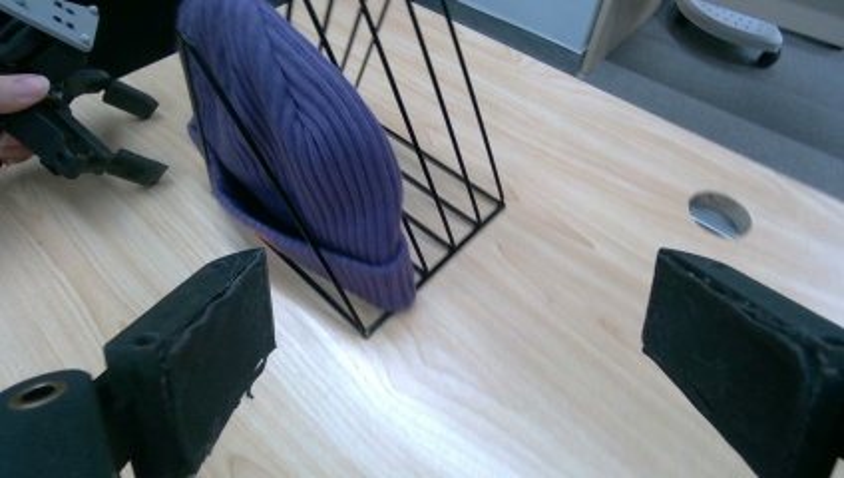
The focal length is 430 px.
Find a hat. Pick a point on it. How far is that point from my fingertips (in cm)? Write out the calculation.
Where the fingertips would meet: at (455, 264), depth ≈ 11.2 cm
Hat: at (299, 158), depth ≈ 21.6 cm
Ahead = object depth − fingertip depth = 21.6 − 11.2 = 10.4 cm
Right of the fingertips ≈ -7.0 cm
Down from the fingertips ≈ -4.7 cm
Total distance = √(ahead² + right² + down²) = √(10.4² + (-7.0)² + (-4.7)²) = 13.4 cm
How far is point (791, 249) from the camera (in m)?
0.338
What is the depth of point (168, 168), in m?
0.369
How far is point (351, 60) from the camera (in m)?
0.483
